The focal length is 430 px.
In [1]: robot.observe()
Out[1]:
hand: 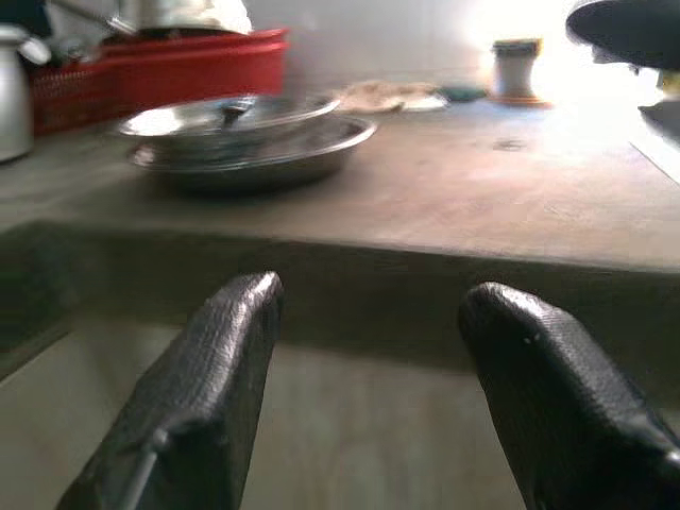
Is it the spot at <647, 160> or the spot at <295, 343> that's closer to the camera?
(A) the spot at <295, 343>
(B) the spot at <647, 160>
A
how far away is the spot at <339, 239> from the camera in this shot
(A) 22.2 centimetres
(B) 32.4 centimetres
A
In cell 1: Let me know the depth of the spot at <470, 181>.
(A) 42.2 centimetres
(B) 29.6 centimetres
B
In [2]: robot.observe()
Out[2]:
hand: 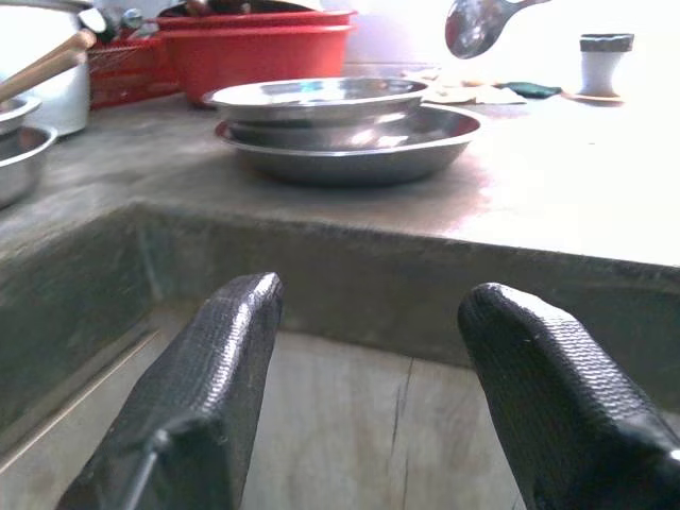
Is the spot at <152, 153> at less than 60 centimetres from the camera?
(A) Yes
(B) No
A
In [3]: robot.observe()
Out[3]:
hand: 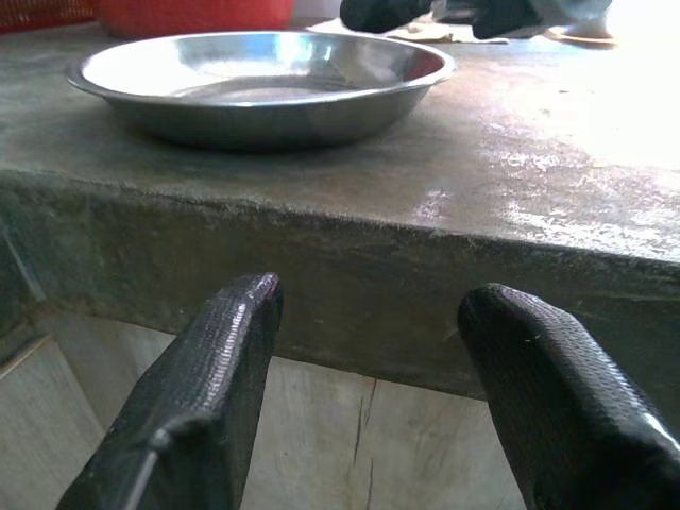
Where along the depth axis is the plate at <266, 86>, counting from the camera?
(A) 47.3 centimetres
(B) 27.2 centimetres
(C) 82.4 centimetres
B
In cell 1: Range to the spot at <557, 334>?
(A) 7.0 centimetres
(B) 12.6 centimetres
A
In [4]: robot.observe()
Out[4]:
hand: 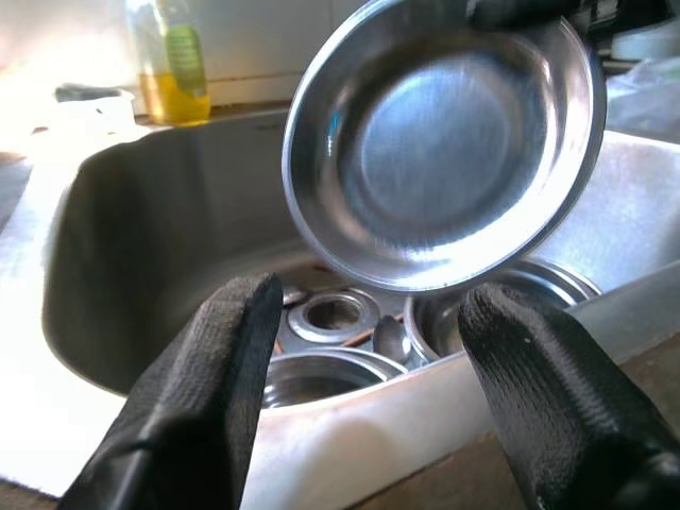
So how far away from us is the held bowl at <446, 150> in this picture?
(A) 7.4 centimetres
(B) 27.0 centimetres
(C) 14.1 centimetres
B
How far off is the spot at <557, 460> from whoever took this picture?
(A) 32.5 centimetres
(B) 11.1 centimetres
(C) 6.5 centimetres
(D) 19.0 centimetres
C
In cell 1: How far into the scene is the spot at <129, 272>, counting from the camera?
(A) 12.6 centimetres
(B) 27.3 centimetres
B
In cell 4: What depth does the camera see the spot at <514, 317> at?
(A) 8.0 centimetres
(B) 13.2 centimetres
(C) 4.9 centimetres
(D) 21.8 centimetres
A
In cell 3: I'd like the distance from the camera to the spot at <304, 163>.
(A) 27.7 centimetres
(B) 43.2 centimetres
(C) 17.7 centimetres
C
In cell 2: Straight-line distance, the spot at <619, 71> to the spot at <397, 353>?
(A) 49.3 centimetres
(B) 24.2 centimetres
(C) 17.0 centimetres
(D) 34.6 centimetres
A
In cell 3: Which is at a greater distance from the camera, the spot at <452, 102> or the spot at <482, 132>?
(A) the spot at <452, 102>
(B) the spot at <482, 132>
A
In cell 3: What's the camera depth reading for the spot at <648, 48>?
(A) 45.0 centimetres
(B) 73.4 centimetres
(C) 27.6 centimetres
A
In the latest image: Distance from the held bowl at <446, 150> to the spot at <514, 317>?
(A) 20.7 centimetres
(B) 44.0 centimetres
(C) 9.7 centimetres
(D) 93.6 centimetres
A
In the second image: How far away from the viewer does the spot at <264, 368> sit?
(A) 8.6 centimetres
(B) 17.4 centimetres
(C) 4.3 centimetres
A
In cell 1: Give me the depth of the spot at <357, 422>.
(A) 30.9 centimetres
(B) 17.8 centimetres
A
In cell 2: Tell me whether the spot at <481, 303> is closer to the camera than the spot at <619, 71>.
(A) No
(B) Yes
B
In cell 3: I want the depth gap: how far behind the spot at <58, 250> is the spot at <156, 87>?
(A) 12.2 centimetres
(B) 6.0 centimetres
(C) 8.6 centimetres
B
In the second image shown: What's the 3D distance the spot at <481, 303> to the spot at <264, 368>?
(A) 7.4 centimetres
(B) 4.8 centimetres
B
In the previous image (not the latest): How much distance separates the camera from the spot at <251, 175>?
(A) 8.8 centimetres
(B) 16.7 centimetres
B
